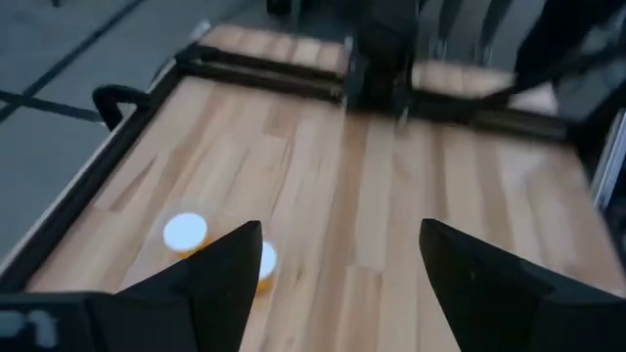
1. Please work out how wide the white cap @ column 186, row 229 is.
4 centimeters.
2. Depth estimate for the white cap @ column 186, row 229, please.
34 centimeters.
